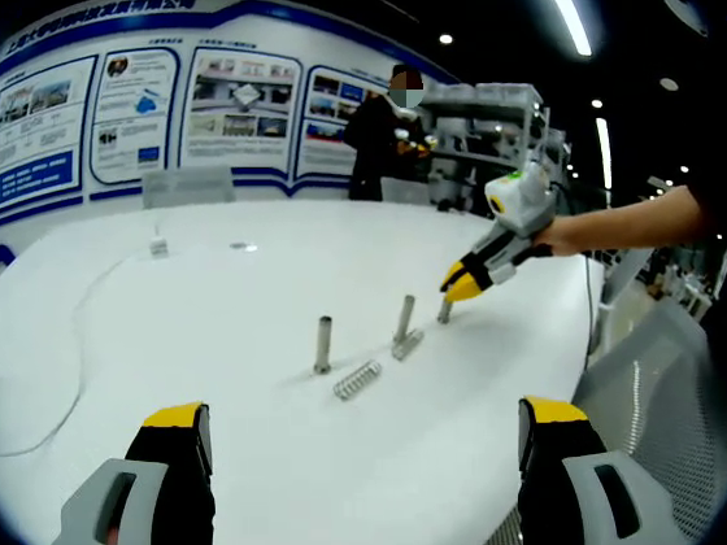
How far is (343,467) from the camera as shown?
158mm

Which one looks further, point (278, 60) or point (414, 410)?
point (278, 60)

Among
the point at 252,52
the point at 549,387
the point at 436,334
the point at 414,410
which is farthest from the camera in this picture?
the point at 252,52

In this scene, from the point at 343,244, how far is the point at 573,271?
2.749ft

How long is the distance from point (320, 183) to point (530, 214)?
8.003 feet

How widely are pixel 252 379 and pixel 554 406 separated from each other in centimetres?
23.2

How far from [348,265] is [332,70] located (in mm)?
2418

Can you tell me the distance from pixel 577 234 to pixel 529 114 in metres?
2.229

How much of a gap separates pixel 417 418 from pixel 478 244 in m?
0.246

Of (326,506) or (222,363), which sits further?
(222,363)

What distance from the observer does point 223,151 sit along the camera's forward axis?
182.7 cm

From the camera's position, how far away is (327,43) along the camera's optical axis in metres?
1.875

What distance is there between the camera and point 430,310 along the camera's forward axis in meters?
0.397

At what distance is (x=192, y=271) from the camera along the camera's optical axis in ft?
1.304

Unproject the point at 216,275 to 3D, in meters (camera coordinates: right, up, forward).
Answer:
(-0.238, -0.005, 0.399)

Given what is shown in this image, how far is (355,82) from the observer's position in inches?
87.66

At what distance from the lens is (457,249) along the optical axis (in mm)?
762

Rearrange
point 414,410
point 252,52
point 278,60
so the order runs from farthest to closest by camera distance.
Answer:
point 278,60, point 252,52, point 414,410

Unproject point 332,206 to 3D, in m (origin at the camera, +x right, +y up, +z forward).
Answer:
(-0.127, 0.274, 1.123)

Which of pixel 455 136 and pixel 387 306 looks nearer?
pixel 387 306

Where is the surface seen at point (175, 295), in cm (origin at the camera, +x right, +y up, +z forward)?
(-26.5, -3.1, 32.3)

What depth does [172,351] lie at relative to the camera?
227 millimetres

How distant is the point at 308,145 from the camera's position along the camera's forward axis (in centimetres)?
225.7
